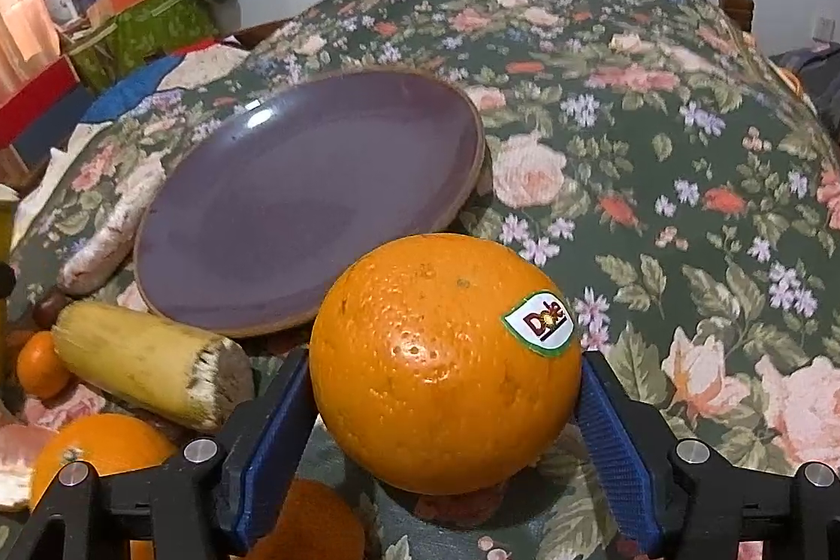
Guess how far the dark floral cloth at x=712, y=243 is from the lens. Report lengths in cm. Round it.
about 18 centimeters
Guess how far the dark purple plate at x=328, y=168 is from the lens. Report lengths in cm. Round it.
about 24 centimeters
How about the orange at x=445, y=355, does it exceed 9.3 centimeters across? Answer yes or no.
no
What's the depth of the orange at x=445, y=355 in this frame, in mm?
about 86 millimeters
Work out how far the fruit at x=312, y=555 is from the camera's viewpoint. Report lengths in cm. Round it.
about 9 centimeters
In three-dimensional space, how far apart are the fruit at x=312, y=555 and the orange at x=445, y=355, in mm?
about 63 millimeters
